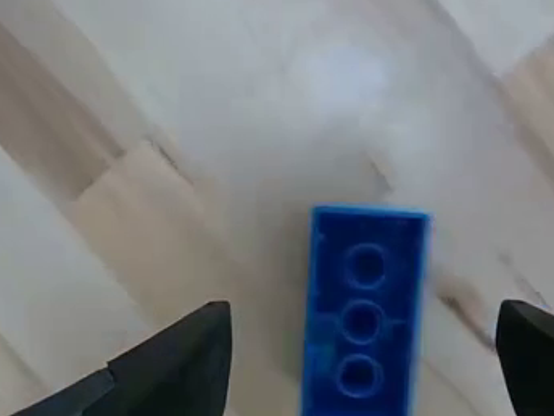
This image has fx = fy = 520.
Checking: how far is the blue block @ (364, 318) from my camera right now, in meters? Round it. Approx. 0.14 meters
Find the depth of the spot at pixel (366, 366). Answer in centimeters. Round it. Approx. 14 centimeters
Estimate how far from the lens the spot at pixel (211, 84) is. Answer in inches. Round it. Approx. 6 inches
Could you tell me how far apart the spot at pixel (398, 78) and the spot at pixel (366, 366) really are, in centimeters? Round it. Approx. 9 centimeters
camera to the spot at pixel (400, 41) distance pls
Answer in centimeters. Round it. Approx. 15 centimeters
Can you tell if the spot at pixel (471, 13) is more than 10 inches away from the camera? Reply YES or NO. NO
